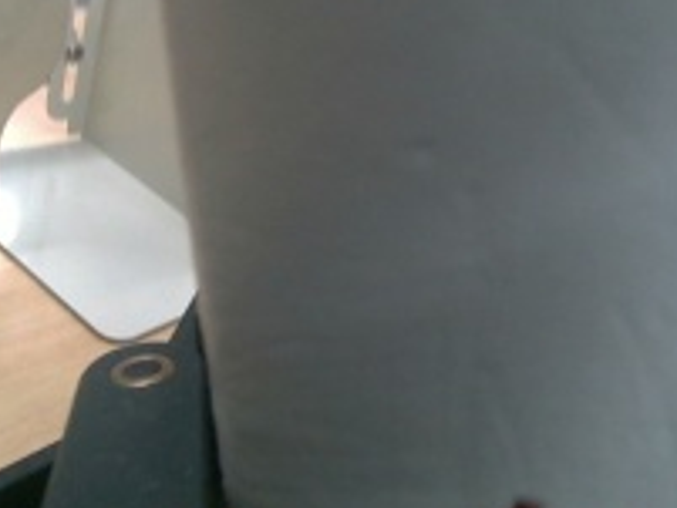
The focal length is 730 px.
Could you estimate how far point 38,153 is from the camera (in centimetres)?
36.1

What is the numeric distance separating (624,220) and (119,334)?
0.839 feet

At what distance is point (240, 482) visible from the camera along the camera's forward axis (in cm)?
7.1

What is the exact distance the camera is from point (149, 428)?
0.240ft

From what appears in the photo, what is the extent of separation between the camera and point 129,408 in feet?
0.249

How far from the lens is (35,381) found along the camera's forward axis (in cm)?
25.5

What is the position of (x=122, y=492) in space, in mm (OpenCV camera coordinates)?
(-18, 20, 64)

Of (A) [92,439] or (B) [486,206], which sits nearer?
(B) [486,206]

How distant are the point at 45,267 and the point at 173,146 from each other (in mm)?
85

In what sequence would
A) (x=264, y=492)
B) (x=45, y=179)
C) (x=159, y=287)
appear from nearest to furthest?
(x=264, y=492) → (x=159, y=287) → (x=45, y=179)

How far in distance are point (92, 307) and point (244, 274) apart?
24.7 cm

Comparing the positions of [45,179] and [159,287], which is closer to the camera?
[159,287]

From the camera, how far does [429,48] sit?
45 mm

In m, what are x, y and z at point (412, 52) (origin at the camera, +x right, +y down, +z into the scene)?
(0.005, -0.013, 0.045)

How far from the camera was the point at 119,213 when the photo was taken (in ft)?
1.129

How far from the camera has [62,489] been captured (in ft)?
0.215

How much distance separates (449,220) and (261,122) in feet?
0.049

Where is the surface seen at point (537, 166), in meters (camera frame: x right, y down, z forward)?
(0.013, -0.006, 0.047)

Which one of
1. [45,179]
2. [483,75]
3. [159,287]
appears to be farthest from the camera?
[45,179]

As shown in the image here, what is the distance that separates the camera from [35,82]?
0.799 feet

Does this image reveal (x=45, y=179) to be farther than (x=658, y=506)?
Yes

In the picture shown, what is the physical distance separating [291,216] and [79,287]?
10.28 inches
